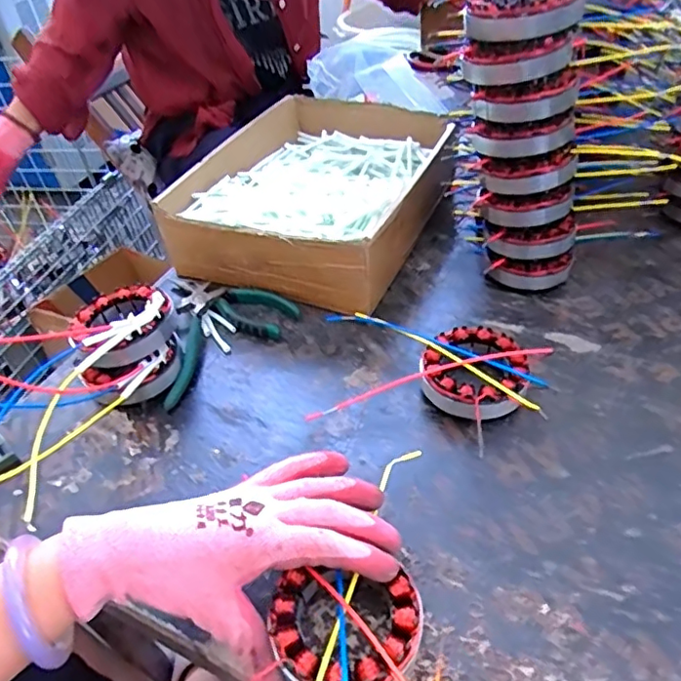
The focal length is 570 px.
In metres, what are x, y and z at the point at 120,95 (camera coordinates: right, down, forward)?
(-0.465, -0.519, 1.200)

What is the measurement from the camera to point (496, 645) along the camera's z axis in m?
0.33

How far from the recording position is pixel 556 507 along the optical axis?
1.292 ft

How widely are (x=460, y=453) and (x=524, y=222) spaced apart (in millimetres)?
228

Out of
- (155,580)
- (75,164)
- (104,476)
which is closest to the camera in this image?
(155,580)

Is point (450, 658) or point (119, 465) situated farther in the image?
point (119, 465)

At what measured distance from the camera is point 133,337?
45.5 cm

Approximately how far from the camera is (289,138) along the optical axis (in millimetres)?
750

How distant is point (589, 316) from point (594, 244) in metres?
0.12

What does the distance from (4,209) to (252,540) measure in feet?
4.72

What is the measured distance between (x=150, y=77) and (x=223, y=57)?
14.0cm

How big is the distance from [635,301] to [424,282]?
0.668ft

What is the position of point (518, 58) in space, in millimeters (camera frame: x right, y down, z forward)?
(138, -220, 441)

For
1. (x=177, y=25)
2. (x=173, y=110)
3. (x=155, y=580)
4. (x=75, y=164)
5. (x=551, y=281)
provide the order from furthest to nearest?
(x=75, y=164) > (x=173, y=110) > (x=177, y=25) > (x=551, y=281) > (x=155, y=580)

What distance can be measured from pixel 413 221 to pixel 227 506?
1.250ft

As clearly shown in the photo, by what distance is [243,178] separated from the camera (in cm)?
65.4

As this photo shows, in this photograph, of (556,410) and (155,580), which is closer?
(155,580)

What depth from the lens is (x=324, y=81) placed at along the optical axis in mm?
761

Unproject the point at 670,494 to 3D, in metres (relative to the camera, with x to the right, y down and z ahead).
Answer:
(0.229, 0.106, 0.393)

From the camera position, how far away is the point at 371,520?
1.120 feet

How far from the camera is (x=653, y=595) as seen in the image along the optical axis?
344mm

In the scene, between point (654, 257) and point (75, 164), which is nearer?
point (654, 257)

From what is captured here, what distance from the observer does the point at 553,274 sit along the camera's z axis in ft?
1.88
